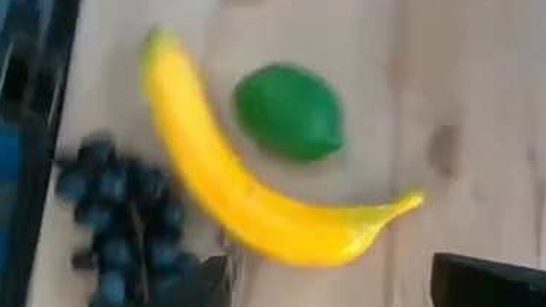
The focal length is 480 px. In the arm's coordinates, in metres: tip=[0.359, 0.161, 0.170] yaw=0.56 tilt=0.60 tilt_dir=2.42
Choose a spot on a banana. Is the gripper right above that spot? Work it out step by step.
Banana: at (307, 234)
Where the gripper would land: (367, 288)
Error right in the image ≈ -0.029 m
Error up in the image ≈ 0.027 m
Image right, in the arm's axes = (cos(yaw), sin(yaw)) = (cos(0.56), sin(0.56)) = (0.847, 0.531)
Image up, in the arm's axes = (-sin(yaw), cos(yaw)) = (-0.531, 0.847)
Move = error right × image right + error up × image up = -0.029 × (0.847, 0.531) + 0.027 × (-0.531, 0.847) = (-0.039, 0.007) m
Goal = tip + move = (0.359, 0.161) + (-0.039, 0.007) = (0.320, 0.168) m
Length of the move = √((-0.039)² + 0.007²) = 0.040 m
Lined up (within 0.02 m)? 0.040 ≥ 0.02, so no
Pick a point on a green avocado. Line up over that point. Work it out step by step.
Green avocado: at (284, 99)
Where the gripper would land: (367, 288)
Error right in the image ≈ -0.038 m
Error up in the image ≈ 0.099 m
Image right, in the arm's axes = (cos(yaw), sin(yaw)) = (cos(0.56), sin(0.56)) = (0.847, 0.531)
Image up, in the arm's axes = (-sin(yaw), cos(yaw)) = (-0.531, 0.847)
Move = error right × image right + error up × image up = -0.038 × (0.847, 0.531) + 0.099 × (-0.531, 0.847) = (-0.085, 0.064) m
Goal = tip + move = (0.359, 0.161) + (-0.085, 0.064) = (0.274, 0.225) m
Length of the move = √((-0.085)² + 0.064²) = 0.106 m
Lined up to begin with (within 0.02 m)? 0.106 ≥ 0.02, so no
